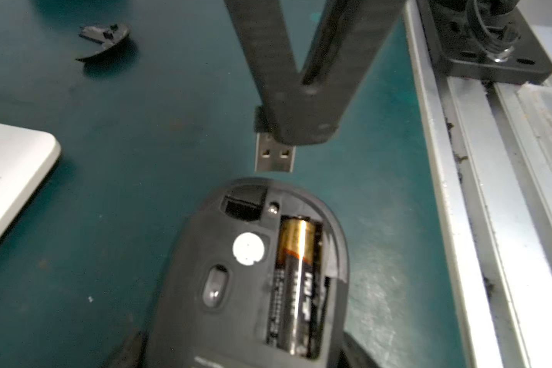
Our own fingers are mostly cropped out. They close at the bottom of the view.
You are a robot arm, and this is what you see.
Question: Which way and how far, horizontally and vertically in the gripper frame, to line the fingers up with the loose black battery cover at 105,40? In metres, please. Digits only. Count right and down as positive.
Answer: -0.106, -0.102

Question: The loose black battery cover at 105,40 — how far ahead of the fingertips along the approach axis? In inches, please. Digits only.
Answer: 6.9

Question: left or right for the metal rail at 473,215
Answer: right

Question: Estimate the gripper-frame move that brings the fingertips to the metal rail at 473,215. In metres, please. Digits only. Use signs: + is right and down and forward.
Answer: 0.117, -0.024, 0.049

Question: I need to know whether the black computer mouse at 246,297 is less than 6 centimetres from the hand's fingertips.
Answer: Yes

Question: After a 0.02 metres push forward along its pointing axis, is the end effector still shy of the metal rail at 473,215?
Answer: Yes

